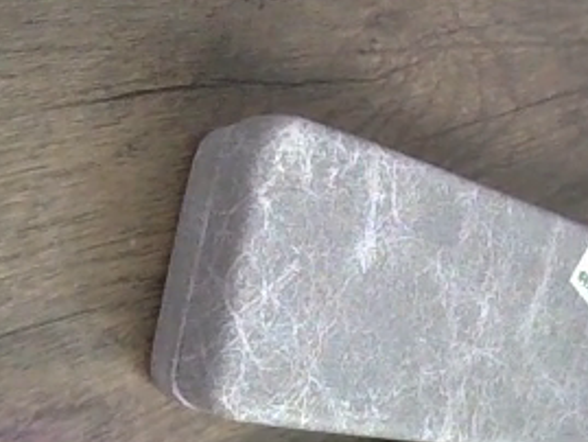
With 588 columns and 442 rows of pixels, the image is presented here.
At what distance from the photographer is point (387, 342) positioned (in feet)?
0.643

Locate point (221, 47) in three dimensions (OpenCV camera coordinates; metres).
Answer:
(-0.017, -0.042, 0.211)

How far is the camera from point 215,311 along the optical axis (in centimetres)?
17.8

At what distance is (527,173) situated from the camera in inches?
10.67

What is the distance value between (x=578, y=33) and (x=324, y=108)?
0.356 feet

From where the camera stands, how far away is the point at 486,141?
261 millimetres

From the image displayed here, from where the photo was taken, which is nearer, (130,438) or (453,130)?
(130,438)

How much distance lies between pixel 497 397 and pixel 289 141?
8.8 cm

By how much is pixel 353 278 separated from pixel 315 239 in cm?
1.3

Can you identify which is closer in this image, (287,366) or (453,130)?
(287,366)

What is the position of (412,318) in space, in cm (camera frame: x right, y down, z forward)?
(2.8, 2.3, 20.0)

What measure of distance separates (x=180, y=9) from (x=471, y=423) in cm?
12.2

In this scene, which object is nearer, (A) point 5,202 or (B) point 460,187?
(A) point 5,202

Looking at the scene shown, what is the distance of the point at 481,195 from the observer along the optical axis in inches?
8.34

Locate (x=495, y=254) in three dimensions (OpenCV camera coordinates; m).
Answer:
(0.051, 0.009, 0.215)

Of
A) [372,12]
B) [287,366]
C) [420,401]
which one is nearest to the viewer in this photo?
[287,366]

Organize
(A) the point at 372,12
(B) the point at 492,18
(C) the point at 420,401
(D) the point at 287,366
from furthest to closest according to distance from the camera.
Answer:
1. (B) the point at 492,18
2. (A) the point at 372,12
3. (C) the point at 420,401
4. (D) the point at 287,366

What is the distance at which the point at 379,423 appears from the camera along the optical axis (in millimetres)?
194

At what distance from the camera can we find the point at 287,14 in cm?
22.1

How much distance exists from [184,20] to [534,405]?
133 mm

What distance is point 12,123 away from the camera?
18.5 centimetres

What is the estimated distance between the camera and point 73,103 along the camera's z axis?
7.55 inches
